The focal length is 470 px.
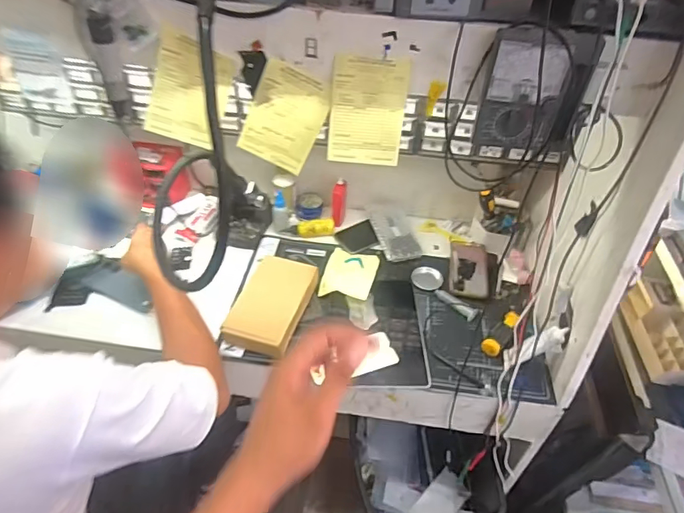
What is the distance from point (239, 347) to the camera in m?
0.834

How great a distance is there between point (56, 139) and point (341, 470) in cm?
120.2

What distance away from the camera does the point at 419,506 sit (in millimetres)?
1054

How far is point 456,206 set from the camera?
1.108 meters

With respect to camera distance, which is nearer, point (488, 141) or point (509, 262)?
point (488, 141)

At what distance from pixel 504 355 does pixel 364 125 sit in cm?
48.4

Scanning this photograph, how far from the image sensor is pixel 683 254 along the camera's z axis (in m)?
0.941

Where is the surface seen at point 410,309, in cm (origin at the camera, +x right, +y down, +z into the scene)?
(13.4, 10.4, 92.3)

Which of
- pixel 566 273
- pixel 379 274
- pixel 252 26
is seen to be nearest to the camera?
pixel 252 26

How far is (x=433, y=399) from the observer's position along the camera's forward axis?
82.2 centimetres

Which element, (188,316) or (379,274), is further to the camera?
(379,274)

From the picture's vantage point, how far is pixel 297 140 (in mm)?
715

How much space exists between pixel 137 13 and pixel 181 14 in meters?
0.062

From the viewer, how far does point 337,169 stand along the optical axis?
3.701 ft

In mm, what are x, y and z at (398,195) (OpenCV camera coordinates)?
(138, -151, 1154)

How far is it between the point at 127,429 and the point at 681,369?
42.63 inches

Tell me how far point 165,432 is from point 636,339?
40.76 inches

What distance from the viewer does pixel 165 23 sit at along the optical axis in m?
0.628

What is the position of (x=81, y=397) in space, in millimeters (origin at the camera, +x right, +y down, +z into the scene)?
(-293, 158, 525)

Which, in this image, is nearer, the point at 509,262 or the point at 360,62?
the point at 360,62

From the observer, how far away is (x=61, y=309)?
34.60 inches

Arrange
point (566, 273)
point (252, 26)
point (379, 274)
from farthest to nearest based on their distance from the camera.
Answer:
point (379, 274) > point (566, 273) > point (252, 26)

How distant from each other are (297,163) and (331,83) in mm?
134
